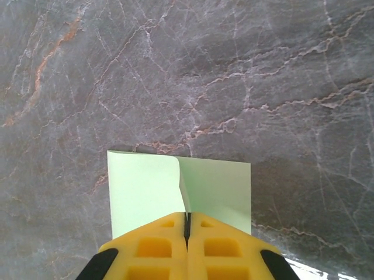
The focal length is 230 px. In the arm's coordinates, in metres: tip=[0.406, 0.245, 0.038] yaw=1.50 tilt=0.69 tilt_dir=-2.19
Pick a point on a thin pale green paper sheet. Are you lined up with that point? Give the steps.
Thin pale green paper sheet: pixel (146, 186)
Going straight down, the gripper lands at: (212, 208)
Gap right in the picture ≈ -0.042 m
Gap up in the picture ≈ 0.003 m
Picture right, in the arm's axes = (cos(yaw), sin(yaw)) = (cos(1.50), sin(1.50)) = (0.071, 0.997)
Picture up, in the arm's axes = (-sin(yaw), cos(yaw)) = (-0.997, 0.071)
Move = gap right * picture right + gap up * picture up = -0.042 * (0.071, 0.997) + 0.003 * (-0.997, 0.071) = (-0.006, -0.042) m
Target = tip + move = (0.406, 0.245) + (-0.006, -0.042) = (0.400, 0.203) m
Distance to move = sqrt((-0.006)^2 + (-0.042)^2) = 0.042 m
Lined up (within 0.02 m)? 0.042 >= 0.02, so no
